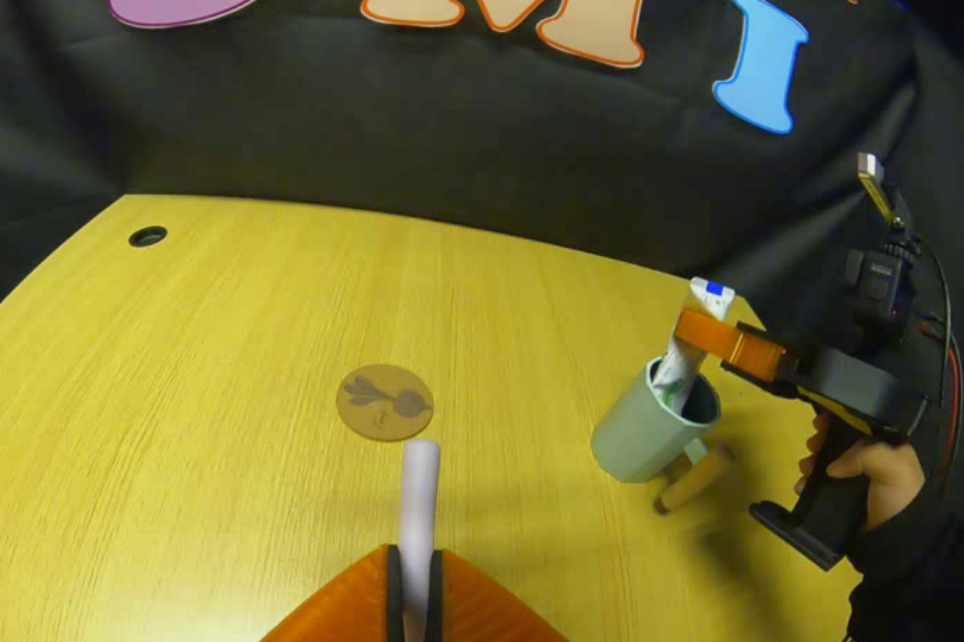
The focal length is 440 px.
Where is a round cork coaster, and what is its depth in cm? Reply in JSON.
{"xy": [381, 396], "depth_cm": 38.2}
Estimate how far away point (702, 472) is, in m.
0.28
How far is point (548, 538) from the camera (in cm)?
31.4
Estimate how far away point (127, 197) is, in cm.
53.5
